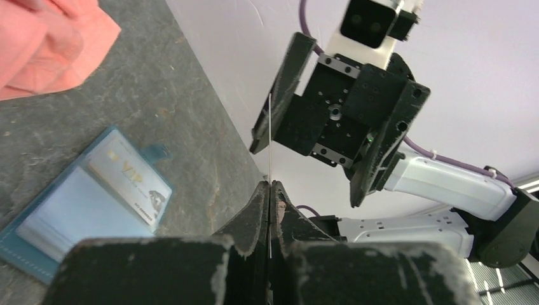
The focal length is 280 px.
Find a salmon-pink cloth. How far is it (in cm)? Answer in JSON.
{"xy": [58, 33], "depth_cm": 23.2}
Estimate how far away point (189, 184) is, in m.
0.38
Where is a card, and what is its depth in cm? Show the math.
Location: (117, 163)
Endpoints: (100, 146), (163, 207)
Span in pixels = sqrt((163 - 100)**2 + (207 - 146)**2) = 88 px
Actual span ~ 8.9 cm
Depth = focal length * actual span / span in pixels = 280 * 8.9 / 88 = 28.3 cm
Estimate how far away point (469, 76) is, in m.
0.59
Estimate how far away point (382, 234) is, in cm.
42.5
